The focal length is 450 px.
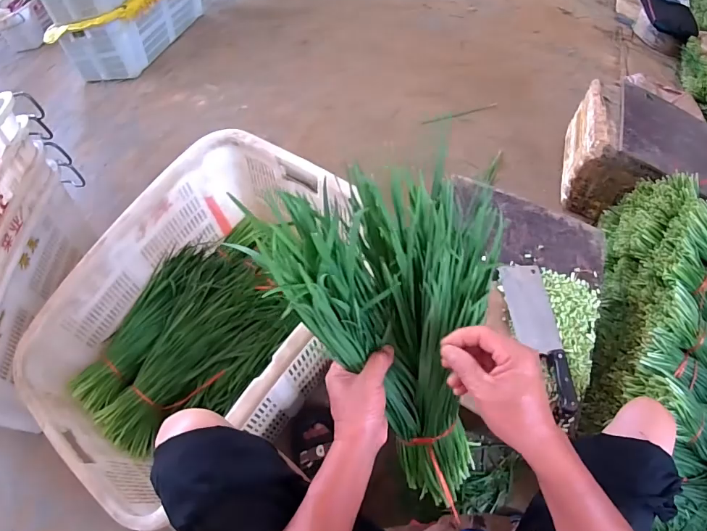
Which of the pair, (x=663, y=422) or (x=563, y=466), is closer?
(x=563, y=466)

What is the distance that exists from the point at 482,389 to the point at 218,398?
0.598 metres

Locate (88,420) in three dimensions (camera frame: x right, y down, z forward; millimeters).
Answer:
(-532, 282, 725)

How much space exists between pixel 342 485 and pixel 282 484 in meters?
0.077

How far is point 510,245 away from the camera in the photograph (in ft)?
2.677

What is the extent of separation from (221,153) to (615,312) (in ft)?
3.216

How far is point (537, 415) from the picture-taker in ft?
1.203

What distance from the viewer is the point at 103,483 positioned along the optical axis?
0.585 m

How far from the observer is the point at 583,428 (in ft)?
2.673

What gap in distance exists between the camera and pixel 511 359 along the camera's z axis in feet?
1.231

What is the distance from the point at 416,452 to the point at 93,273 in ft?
2.294

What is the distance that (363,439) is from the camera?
460mm

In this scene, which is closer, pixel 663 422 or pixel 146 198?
pixel 663 422

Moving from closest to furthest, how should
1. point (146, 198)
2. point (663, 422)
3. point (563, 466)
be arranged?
point (563, 466)
point (663, 422)
point (146, 198)

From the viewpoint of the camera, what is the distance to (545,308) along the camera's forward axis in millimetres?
735

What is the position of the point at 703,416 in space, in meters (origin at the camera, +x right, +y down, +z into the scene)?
(0.681, 0.271, 0.630)

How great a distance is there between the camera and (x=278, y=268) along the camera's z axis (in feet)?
1.501

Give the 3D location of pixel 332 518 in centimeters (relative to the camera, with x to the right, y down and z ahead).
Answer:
(-2.6, 26.0, 40.8)

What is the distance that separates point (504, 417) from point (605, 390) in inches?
23.73

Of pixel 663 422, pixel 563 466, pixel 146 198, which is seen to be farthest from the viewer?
pixel 146 198

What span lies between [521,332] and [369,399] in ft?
1.146

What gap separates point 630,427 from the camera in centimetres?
50.3
